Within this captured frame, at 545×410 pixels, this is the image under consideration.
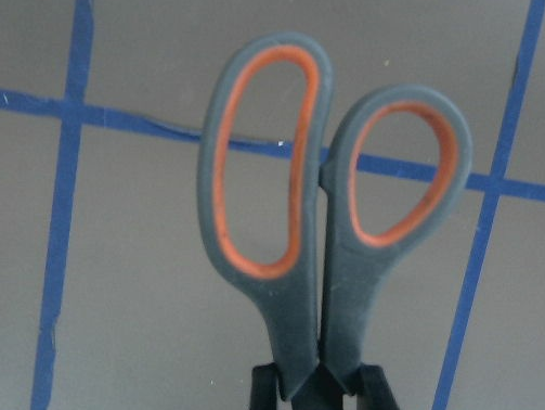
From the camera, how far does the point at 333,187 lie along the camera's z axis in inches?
5.58

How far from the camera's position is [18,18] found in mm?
244

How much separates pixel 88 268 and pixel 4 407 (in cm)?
9.1

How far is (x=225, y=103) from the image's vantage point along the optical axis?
0.26m

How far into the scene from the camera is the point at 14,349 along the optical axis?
0.882 ft

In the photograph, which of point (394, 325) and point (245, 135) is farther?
point (394, 325)

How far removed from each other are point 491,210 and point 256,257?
0.14 metres

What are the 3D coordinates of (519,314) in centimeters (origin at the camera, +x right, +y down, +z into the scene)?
(15.7, 6.9, 31.6)

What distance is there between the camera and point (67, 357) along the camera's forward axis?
10.80 inches

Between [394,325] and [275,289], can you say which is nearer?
[275,289]

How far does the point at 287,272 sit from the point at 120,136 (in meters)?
0.15

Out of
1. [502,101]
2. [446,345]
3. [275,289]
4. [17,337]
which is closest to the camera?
[275,289]

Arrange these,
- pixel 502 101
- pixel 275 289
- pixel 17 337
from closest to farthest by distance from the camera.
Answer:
pixel 275 289
pixel 17 337
pixel 502 101

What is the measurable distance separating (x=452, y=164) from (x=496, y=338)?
0.13 m

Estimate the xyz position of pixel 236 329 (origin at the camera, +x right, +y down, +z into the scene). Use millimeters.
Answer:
(-20, 71, 287)

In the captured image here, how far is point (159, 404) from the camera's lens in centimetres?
28.7

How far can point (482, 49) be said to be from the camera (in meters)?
0.28

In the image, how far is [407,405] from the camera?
0.31 meters

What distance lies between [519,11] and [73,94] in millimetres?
247

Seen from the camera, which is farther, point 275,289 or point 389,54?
point 389,54

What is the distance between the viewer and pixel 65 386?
0.908ft

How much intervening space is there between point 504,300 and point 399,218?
9.1 centimetres

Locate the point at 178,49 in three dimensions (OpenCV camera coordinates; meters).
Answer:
(-0.048, -0.079, 0.258)
